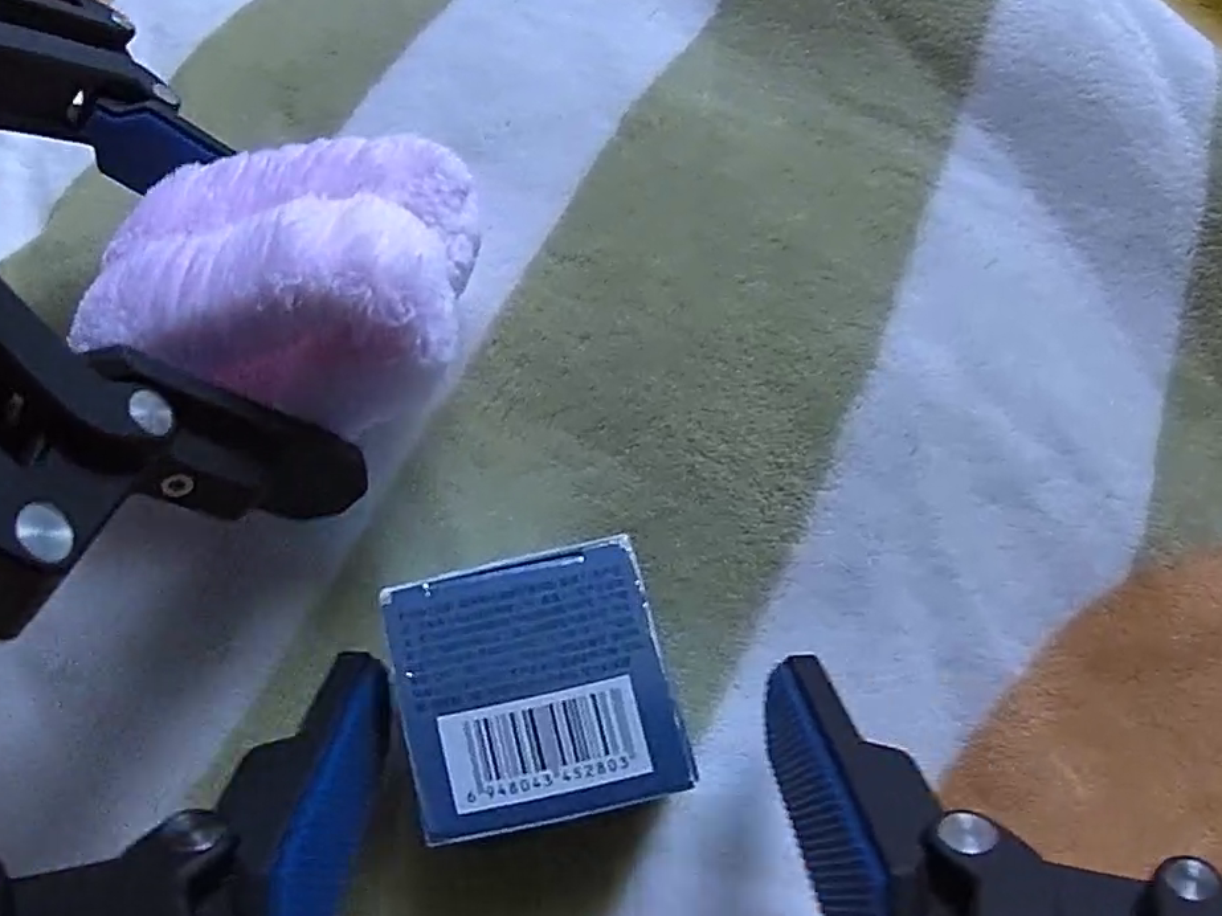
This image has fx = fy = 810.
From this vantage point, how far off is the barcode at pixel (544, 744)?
10.3 cm

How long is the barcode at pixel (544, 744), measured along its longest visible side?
2.6 cm

